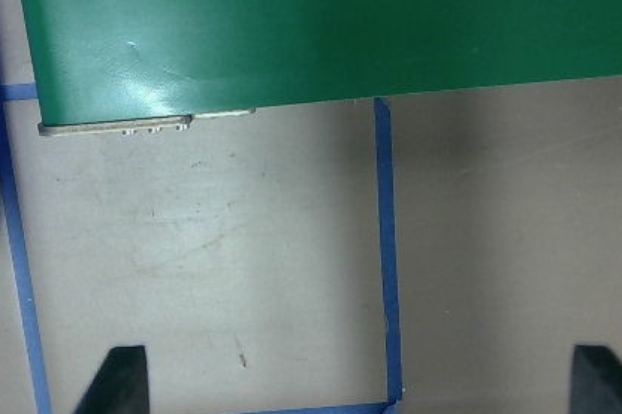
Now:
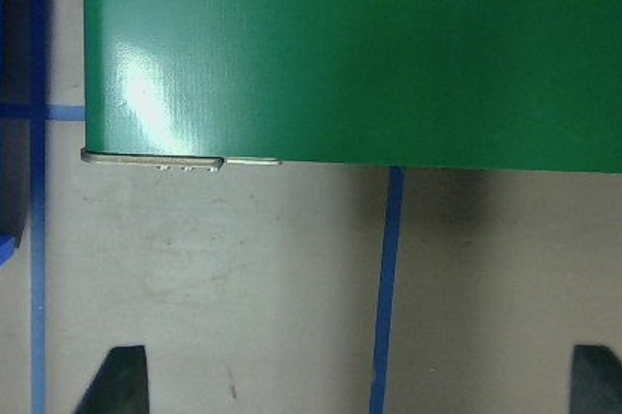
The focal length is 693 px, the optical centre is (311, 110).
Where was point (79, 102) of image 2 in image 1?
[33, 76]
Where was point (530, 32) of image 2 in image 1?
out of view
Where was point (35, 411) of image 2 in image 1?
[40, 406]
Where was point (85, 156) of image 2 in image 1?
[44, 130]
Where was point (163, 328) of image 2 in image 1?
[161, 303]
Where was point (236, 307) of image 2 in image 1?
[233, 272]
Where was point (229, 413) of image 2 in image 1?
[241, 382]
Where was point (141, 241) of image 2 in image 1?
[123, 217]
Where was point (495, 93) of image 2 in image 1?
[472, 5]
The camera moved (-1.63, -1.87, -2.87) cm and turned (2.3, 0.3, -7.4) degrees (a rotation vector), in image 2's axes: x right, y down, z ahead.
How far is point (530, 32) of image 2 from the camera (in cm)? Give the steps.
Same point in image 1: out of view, so can't triangulate
Depth ≈ 37.8 cm
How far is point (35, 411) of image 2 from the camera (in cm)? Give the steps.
Same point in image 1: (40, 406)
Lens distortion: small
Without the rotation = (40, 406) rotated by (-2.3, -0.3, 7.4) degrees = (-7, 401)
Disparity in x = -7 - 35 = -42 px
Pixels from centre = -7 - 311 = -318 px
Depth = (focal length × move right - pixels from centre × move ahead) / disparity = (693 × (-1.63) - (-318) × (-2.87)) / (-42) = (-1129.59 - 912.66) / (-42) = -2042.25 / (-42) = 48.6 cm
